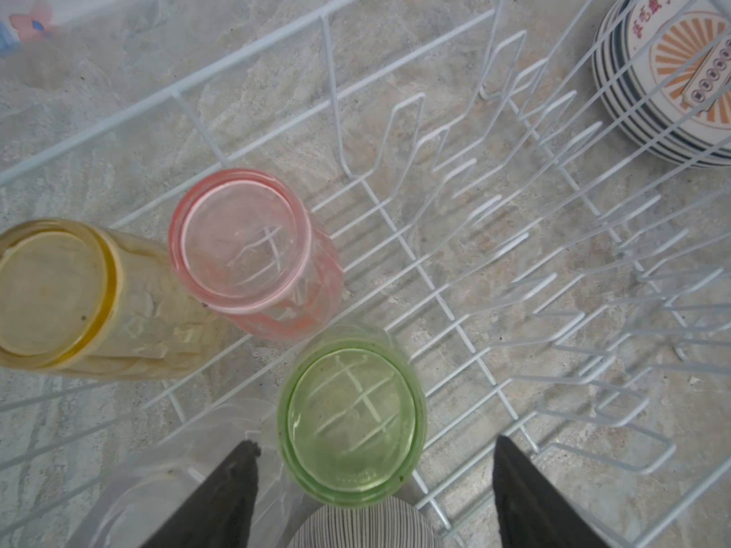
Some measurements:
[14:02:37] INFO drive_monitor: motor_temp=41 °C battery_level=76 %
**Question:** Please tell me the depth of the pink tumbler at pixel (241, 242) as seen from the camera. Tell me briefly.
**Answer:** I'd say 14.1 cm.

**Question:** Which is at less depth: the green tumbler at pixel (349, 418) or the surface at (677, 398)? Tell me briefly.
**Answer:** The green tumbler at pixel (349, 418) sits closer.

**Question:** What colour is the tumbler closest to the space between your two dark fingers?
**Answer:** Green.

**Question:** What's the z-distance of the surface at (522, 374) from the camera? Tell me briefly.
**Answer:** That's 24.1 cm.

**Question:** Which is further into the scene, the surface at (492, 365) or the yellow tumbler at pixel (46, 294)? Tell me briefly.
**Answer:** The surface at (492, 365) is the more distant one.

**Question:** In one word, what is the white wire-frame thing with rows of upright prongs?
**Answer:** Rack

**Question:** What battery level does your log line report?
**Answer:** The log line reports a battery level of 76 %.

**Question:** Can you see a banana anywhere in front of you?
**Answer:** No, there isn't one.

